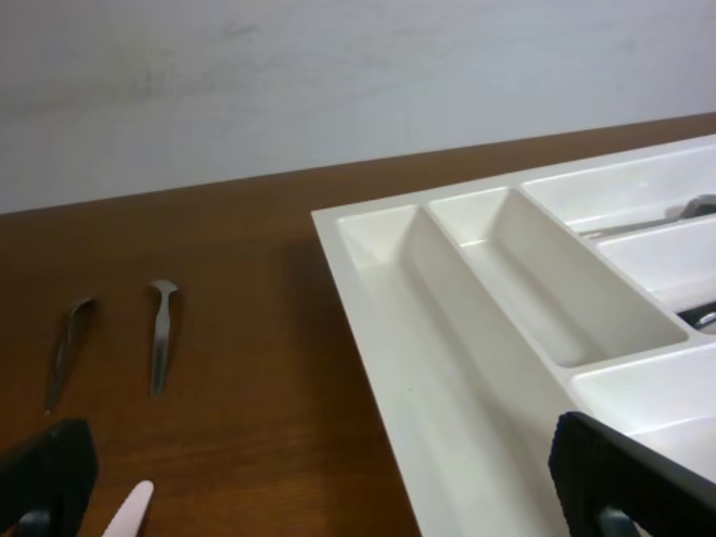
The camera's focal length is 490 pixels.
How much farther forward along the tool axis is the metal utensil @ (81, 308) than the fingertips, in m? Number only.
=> 0.29
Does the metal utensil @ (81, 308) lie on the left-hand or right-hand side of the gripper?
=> left
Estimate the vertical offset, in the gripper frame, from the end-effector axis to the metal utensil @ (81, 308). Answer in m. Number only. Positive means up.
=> -0.14
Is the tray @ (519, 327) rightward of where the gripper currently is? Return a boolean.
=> true
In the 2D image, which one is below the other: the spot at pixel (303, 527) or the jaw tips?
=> the spot at pixel (303, 527)
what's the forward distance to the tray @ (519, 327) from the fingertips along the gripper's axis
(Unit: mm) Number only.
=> 159
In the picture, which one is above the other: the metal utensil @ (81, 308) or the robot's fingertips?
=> the metal utensil @ (81, 308)
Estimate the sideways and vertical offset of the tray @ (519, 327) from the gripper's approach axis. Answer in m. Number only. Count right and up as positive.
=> (0.11, -0.08)
